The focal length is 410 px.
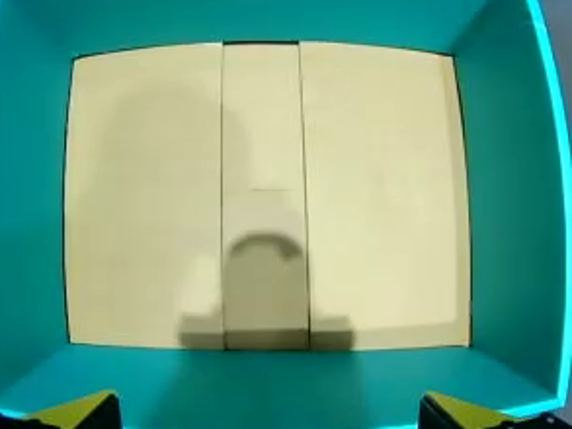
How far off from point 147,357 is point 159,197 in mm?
129

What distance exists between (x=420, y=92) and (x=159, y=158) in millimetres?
231

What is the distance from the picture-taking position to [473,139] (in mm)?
322

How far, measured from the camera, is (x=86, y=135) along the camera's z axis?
1.085ft

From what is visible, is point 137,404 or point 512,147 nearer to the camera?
point 137,404

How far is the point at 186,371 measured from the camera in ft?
0.886

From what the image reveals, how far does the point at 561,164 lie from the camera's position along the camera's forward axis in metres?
0.205

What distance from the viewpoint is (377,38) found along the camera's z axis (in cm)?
32.9

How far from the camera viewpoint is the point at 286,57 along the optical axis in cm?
33.8

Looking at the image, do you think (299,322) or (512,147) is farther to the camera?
(299,322)

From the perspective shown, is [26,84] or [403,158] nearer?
[26,84]

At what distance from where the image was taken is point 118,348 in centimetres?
31.4

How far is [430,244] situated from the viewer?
331 mm

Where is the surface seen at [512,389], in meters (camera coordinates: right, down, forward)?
(0.146, 0.109, 0.220)

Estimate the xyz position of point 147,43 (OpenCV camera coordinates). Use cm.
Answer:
(-12.2, -15.4, 33.1)

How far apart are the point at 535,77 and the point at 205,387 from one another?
294 millimetres

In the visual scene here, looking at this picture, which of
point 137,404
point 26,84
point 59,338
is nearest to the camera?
point 137,404

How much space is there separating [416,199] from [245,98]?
0.166 metres

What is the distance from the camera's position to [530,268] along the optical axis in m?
0.241

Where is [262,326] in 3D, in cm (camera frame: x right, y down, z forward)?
(-1.9, 8.9, 32.1)

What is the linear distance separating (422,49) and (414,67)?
0.067 ft

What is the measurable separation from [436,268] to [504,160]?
0.108 metres

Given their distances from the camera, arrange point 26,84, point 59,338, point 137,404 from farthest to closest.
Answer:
point 59,338 > point 26,84 > point 137,404
